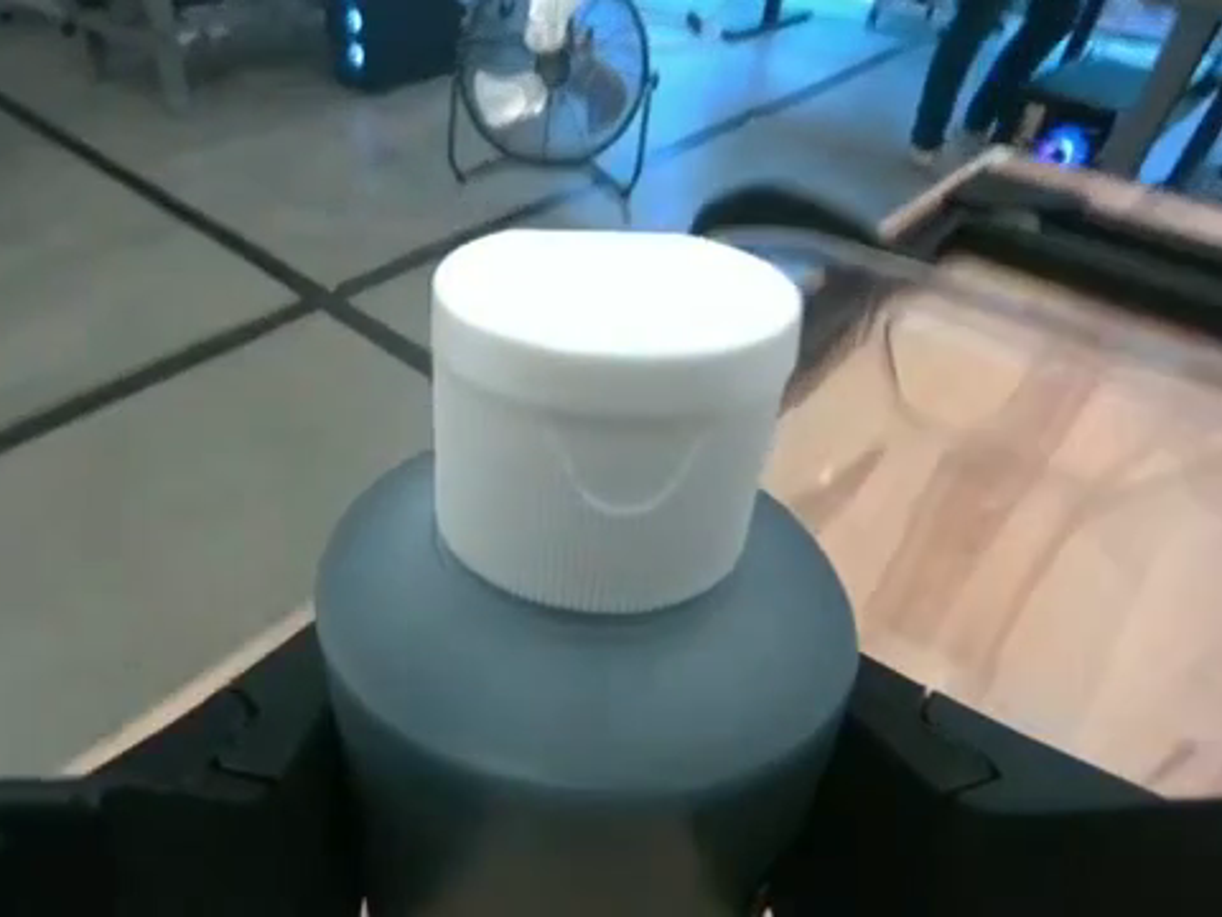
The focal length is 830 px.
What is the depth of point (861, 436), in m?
0.322
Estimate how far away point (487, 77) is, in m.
2.401
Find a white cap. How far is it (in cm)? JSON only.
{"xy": [617, 334], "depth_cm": 5.9}
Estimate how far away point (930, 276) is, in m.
0.420
